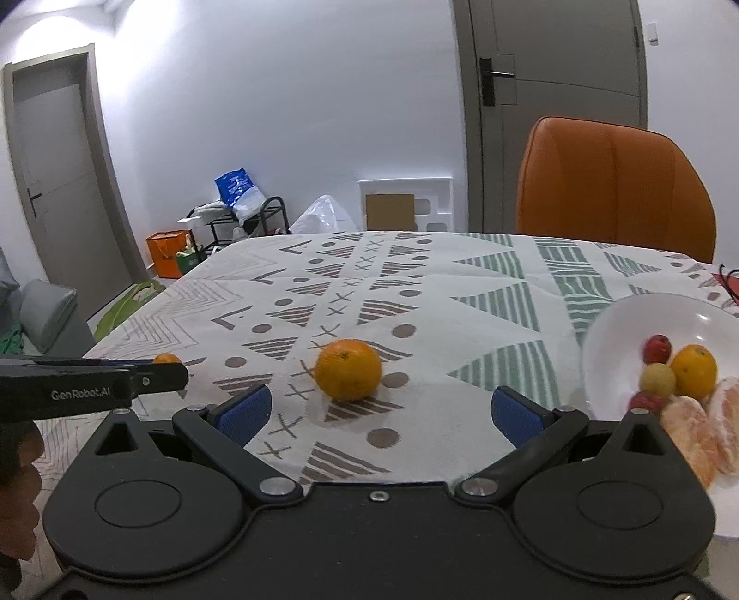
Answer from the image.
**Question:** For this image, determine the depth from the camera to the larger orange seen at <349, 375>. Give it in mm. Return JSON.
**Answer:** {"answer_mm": 204}

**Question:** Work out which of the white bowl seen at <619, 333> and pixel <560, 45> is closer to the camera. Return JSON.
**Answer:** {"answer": "white bowl seen at <619, 333>"}

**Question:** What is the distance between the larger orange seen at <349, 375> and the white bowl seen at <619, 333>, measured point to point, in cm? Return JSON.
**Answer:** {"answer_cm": 18.5}

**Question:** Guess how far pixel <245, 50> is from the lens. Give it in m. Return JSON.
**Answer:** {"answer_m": 1.360}

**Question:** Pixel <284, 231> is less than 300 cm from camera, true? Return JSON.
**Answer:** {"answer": true}

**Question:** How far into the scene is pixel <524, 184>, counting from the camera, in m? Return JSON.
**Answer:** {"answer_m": 0.526}

